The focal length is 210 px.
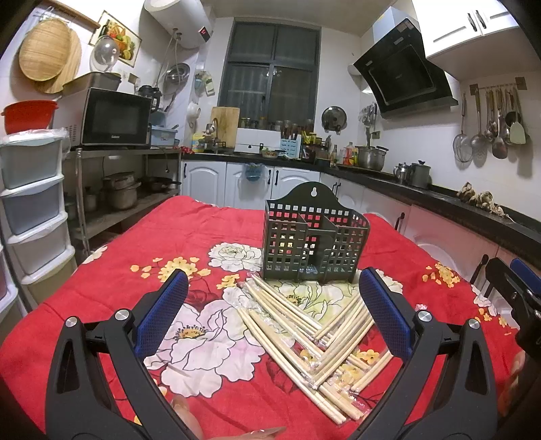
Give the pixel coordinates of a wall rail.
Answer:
(497,87)

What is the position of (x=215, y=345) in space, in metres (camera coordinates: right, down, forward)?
(-0.060, 0.140, 0.189)

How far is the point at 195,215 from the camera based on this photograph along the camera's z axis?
23.34 inches

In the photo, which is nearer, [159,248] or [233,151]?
[159,248]

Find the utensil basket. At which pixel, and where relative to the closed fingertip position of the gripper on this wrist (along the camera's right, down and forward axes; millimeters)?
[312,246], offset (73, 19, 219)

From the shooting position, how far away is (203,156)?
170.1 centimetres

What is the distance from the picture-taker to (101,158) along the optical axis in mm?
1047

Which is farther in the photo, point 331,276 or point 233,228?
point 233,228

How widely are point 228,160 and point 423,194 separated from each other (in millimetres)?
1513

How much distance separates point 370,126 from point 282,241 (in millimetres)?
2114

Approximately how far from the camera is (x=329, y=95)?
6.759 ft

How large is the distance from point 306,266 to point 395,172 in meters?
1.21

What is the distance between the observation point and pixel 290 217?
1.241 feet

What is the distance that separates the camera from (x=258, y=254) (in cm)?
41.0

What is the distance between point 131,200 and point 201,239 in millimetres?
887

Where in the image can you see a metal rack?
[131, 215]

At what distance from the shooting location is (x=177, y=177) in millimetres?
1693

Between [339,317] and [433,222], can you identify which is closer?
[339,317]

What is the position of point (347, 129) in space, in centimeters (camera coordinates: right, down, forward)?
(89.1, -99.5, 214.9)

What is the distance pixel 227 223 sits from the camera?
56.2 centimetres
